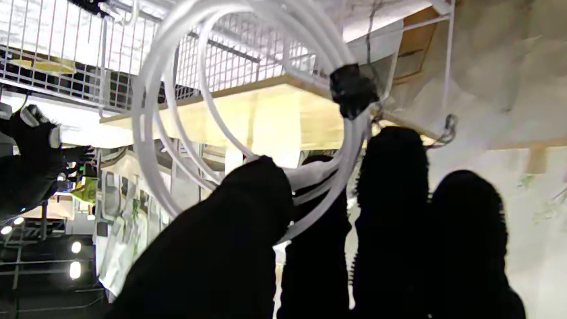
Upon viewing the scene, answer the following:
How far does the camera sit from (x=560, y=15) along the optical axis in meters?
0.544

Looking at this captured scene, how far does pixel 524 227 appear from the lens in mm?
483

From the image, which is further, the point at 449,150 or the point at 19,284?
the point at 19,284

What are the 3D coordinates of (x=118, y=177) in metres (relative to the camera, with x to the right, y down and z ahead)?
(-1.327, 0.153, 3.073)

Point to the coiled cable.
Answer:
[234,88]

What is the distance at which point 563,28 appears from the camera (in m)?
0.533

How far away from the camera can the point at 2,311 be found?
17.492 ft

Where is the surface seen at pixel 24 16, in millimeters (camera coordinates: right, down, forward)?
(-420, -229, 657)

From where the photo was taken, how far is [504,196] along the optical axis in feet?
1.715

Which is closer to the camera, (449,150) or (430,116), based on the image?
(449,150)

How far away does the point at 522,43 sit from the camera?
1.906 feet

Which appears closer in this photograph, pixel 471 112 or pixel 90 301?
pixel 471 112

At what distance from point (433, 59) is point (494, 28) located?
127mm

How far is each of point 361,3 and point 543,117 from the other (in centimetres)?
30.6

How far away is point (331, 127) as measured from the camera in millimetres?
391

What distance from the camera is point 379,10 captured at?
51.3 centimetres

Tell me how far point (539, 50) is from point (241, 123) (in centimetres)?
47.4

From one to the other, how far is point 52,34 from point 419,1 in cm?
64.0
